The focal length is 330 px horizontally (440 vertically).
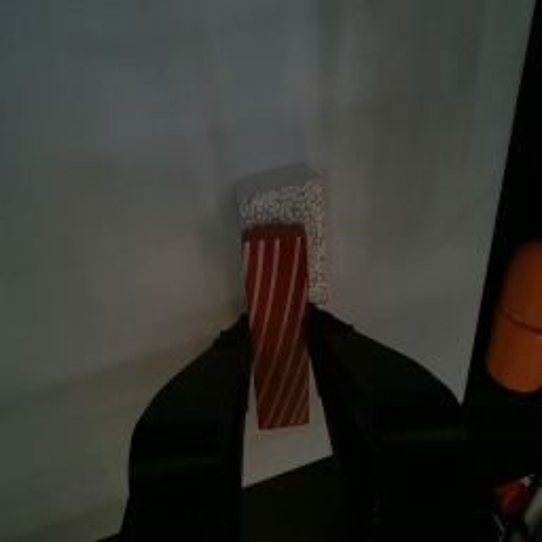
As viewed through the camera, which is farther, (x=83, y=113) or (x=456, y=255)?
(x=456, y=255)

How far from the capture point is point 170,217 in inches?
5.70

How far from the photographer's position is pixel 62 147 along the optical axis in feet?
0.42

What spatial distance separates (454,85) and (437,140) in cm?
1.8

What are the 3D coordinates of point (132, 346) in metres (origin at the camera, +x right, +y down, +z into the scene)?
(-0.069, 0.027, 0.164)

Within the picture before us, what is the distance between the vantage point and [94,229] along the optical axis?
14.1cm

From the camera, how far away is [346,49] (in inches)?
5.10

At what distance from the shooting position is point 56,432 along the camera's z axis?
176 mm

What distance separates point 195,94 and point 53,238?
0.251 ft

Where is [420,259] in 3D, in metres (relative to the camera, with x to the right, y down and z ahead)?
(0.078, -0.006, 0.174)

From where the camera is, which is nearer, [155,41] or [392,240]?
[155,41]

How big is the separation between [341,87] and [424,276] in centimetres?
9.1

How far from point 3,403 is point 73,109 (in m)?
0.12

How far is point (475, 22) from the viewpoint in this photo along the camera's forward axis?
134mm

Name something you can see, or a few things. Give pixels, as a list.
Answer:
- rice (282, 206)
- salmon (280, 320)

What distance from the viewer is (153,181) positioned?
138 millimetres

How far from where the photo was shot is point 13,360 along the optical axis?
0.16 m
